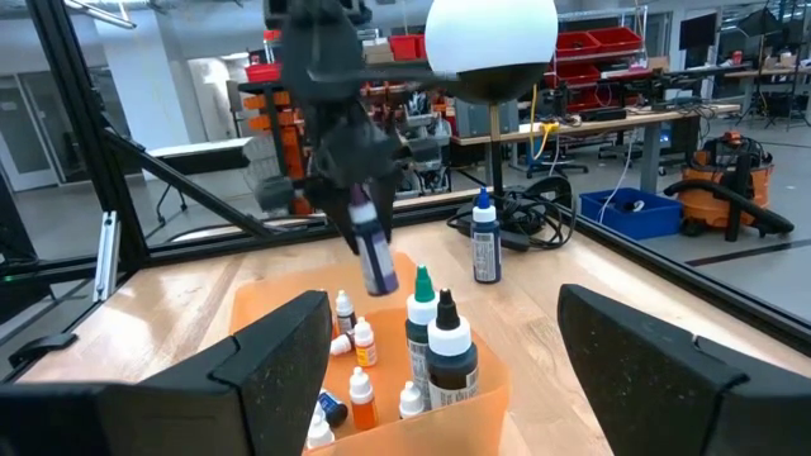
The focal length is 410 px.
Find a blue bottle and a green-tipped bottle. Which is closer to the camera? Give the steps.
Blue bottle: pixel (485, 241), depth ≈ 49.5 cm
Green-tipped bottle: pixel (422, 314), depth ≈ 27.4 cm
Compare the depths: 27.4 < 49.5
Closer to the camera: green-tipped bottle
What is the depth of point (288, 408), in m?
0.076
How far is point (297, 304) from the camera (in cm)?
9.1
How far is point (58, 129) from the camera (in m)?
4.083
